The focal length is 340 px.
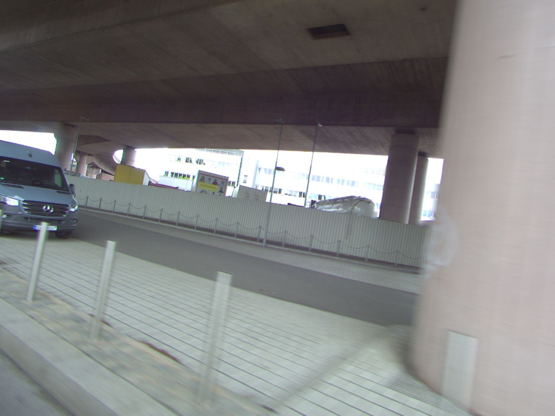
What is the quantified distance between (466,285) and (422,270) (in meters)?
17.0

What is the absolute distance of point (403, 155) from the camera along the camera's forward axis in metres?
22.5

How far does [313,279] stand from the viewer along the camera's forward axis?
31.6 feet

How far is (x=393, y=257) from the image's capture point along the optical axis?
2125cm

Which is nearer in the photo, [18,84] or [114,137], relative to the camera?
[18,84]

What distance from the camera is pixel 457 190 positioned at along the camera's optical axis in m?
3.26

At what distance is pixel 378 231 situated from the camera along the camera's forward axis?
21496 mm

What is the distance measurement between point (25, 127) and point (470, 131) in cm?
6919

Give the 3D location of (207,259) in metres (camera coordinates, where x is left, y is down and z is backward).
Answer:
(2.09, 1.51, -10.39)

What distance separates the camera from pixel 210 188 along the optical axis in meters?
28.9

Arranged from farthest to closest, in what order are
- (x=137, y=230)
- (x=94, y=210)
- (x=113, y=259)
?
(x=94, y=210) > (x=137, y=230) > (x=113, y=259)

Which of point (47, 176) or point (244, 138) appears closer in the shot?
point (47, 176)

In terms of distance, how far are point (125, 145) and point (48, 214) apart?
4904cm

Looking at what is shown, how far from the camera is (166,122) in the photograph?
35.9 meters

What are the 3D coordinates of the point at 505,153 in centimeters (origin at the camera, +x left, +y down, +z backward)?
(-199, -46, -288)

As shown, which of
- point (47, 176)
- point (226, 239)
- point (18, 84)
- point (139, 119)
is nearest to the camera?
point (47, 176)

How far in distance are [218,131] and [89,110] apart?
65.8 ft

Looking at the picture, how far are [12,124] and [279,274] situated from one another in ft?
215

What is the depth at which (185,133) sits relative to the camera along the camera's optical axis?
38270 millimetres

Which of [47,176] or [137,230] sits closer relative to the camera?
[47,176]

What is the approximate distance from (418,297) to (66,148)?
50.0 metres

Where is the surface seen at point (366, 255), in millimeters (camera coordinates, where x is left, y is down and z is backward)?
(-5712, 2931, -21462)

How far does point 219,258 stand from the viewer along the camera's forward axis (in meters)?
11.2
